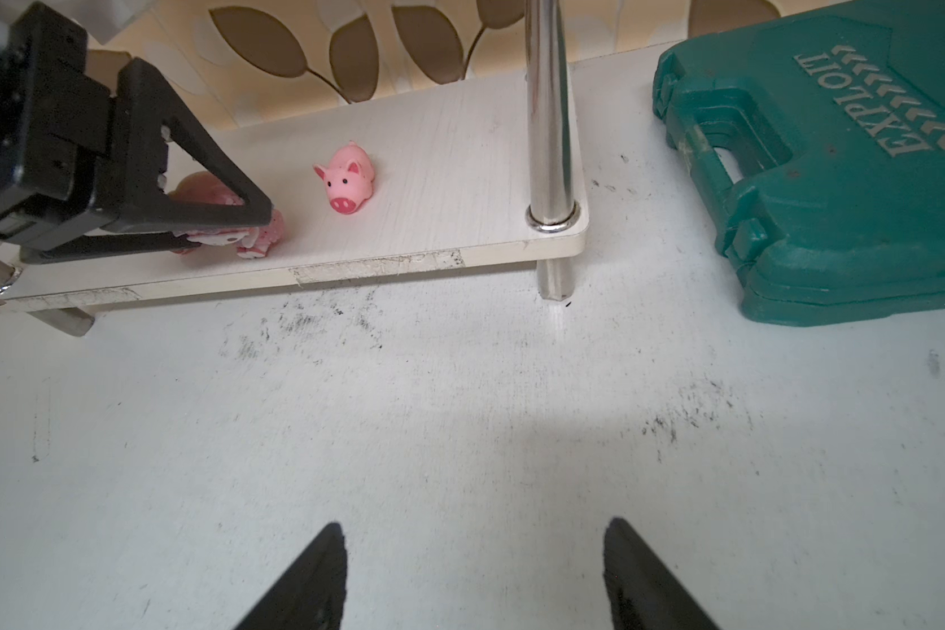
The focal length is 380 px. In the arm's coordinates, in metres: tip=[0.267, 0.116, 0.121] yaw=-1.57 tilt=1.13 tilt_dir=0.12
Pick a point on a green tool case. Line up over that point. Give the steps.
Green tool case: at (847, 99)
Going straight down, the gripper lands at: (523, 593)
Gap right in the picture ≈ 0.221 m
Gap up in the picture ≈ 0.226 m
Picture right, in the arm's axes = (cos(yaw), sin(yaw)) = (cos(-1.57), sin(-1.57)) = (0.001, -1.000)
Picture up, in the arm's axes = (-sin(yaw), cos(yaw)) = (1.000, 0.001)
Move = gap right · picture right + gap up · picture up = 0.221 · (0.001, -1.000) + 0.226 · (1.000, 0.001) = (0.226, -0.221) m
New position = tip + move = (0.267, 0.116) + (0.226, -0.221) = (0.493, -0.105) m
Distance to move = √(0.226² + (-0.221)²) = 0.316 m
Lined up before moving (within 0.02 m)? 0.316 ≥ 0.02, so no
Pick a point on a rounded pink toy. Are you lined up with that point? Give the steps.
Rounded pink toy: at (346, 176)
Going straight down, the gripper lands at: (523, 593)
Gap right in the picture ≈ -0.091 m
Gap up in the picture ≈ 0.215 m
Picture right, in the arm's axes = (cos(yaw), sin(yaw)) = (cos(-1.57), sin(-1.57)) = (0.001, -1.000)
Picture up, in the arm's axes = (-sin(yaw), cos(yaw)) = (1.000, 0.001)
Move = gap right · picture right + gap up · picture up = -0.091 · (0.001, -1.000) + 0.215 · (1.000, 0.001) = (0.215, 0.091) m
New position = tip + move = (0.267, 0.116) + (0.215, 0.091) = (0.482, 0.207) m
Distance to move = √(0.215² + 0.091²) = 0.233 m
Lined up (within 0.02 m)? 0.233 ≥ 0.02, so no
